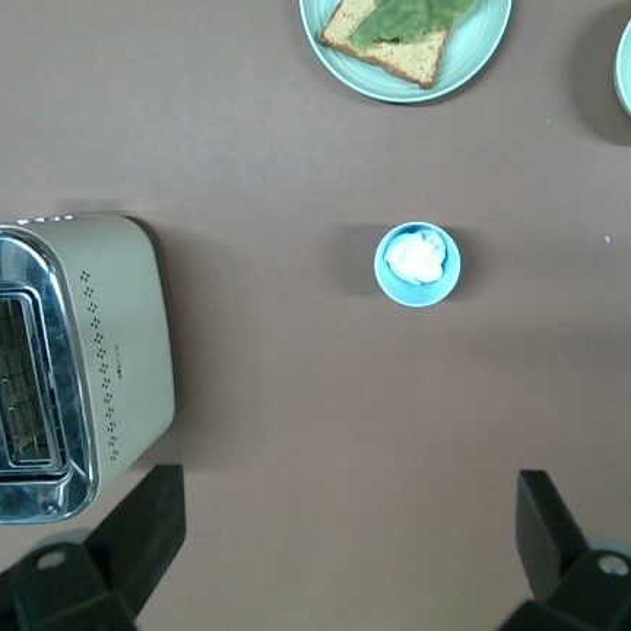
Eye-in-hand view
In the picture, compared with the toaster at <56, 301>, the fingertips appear lower.
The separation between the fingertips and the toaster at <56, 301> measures 376mm.
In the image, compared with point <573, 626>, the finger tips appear higher.
